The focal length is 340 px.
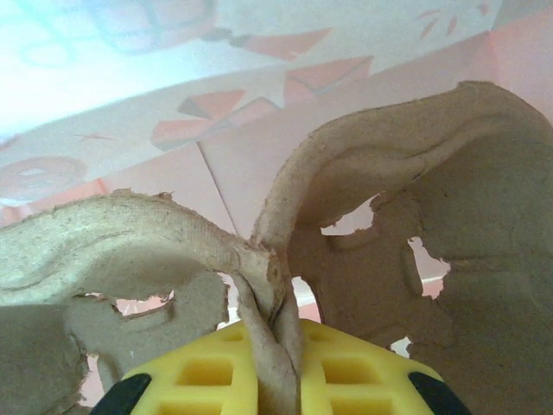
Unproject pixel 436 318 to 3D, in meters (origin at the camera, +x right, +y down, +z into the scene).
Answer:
(0.058, 0.039, 0.119)

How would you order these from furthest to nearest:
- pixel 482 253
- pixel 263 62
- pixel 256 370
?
pixel 263 62 > pixel 482 253 > pixel 256 370

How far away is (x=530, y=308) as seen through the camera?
4.27 inches

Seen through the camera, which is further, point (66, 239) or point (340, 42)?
point (340, 42)

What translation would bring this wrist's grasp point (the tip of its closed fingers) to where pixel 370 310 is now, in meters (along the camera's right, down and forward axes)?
(0.031, -0.001, 0.020)

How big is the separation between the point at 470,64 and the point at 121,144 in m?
0.17

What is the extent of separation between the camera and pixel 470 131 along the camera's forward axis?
0.08 meters

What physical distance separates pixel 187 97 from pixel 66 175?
9.4 cm

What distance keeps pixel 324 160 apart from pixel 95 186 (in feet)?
0.56

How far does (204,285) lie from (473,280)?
0.298ft

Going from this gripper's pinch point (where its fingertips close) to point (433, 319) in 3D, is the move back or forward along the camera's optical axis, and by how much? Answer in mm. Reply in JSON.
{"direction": "forward", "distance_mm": 26}

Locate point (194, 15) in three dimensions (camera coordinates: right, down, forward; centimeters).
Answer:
(-3.5, -8.8, 15.3)

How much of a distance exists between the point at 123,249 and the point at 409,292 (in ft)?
0.30

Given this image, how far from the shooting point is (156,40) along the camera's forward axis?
6.32 inches

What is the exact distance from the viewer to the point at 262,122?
168mm

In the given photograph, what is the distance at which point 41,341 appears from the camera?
98 millimetres

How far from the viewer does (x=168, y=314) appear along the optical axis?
9.7cm

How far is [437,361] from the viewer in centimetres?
11.6

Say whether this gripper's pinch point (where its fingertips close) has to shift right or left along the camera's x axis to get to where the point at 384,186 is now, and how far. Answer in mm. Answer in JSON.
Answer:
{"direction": "right", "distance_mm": 29}

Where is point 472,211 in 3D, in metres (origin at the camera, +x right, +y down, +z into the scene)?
(0.064, 0.001, 0.107)

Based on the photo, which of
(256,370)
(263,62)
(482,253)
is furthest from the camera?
(263,62)

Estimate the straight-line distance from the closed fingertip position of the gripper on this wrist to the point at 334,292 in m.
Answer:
0.03

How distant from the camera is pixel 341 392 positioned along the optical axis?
0.06m

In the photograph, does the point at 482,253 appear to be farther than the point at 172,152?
No

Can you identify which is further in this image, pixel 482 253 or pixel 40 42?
pixel 40 42

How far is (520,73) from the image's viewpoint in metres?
0.14

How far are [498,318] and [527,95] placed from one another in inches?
3.77
